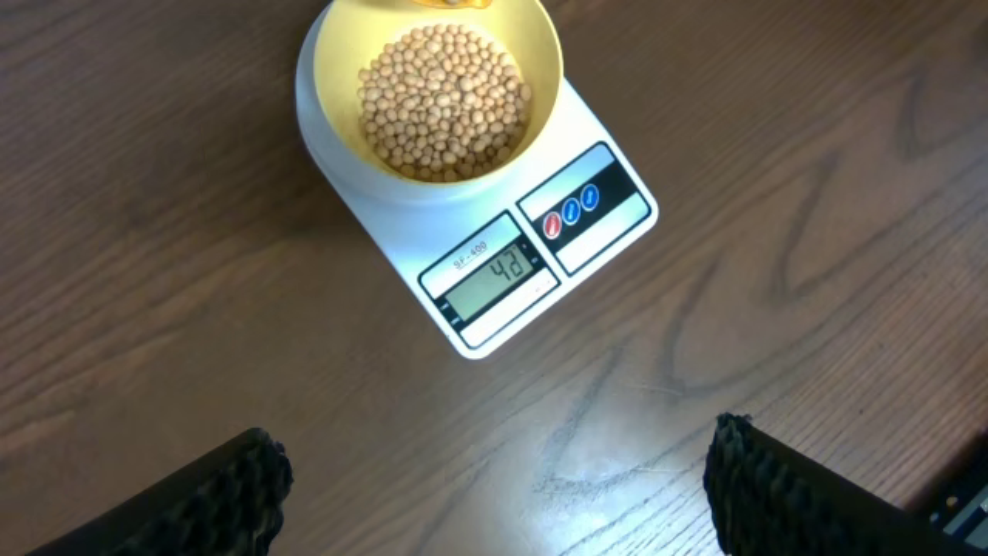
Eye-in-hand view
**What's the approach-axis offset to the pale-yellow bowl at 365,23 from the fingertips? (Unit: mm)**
220 millimetres.

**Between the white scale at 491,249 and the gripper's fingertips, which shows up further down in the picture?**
The gripper's fingertips.

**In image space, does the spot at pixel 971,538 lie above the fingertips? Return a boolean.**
False.

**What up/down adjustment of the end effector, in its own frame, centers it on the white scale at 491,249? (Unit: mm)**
Down: 42 millimetres.

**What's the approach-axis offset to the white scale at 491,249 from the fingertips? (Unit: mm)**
202 millimetres.

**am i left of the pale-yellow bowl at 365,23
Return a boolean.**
False

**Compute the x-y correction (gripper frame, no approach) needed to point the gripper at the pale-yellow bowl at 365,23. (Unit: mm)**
Left: 69 millimetres; up: 77 millimetres.

